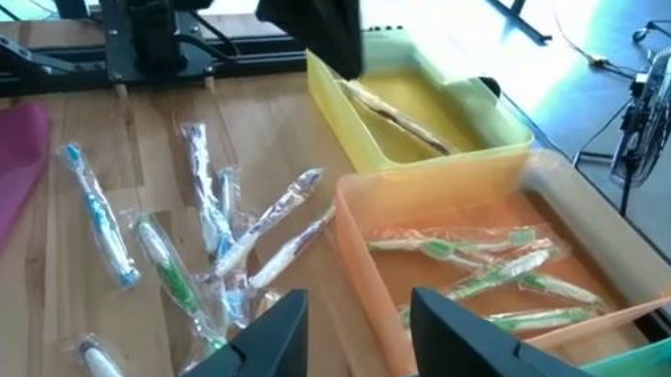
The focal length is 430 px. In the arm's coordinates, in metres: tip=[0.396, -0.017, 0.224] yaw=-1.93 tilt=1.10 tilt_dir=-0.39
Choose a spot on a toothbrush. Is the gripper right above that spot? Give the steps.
Toothbrush: pixel (105, 228)
Spot straight below the gripper: below the image
Gap right in the image ~ -0.193 m
Gap up in the image ~ 0.195 m
Image right, in the arm's axes = (cos(yaw), sin(yaw)) = (cos(-1.93), sin(-1.93)) = (-0.352, -0.936)
Image up, in the arm's axes = (-sin(yaw), cos(yaw)) = (0.936, -0.352)
Move = gap right * image right + gap up * image up = -0.193 * (-0.352, -0.936) + 0.195 * (0.936, -0.352) = (0.250, 0.112) m
New position = tip + move = (0.396, -0.017) + (0.250, 0.112) = (0.646, 0.095) m
Distance to move = sqrt(0.250**2 + 0.112**2) = 0.274 m
Lined up (within 0.02 m)? 0.274 >= 0.02, so no
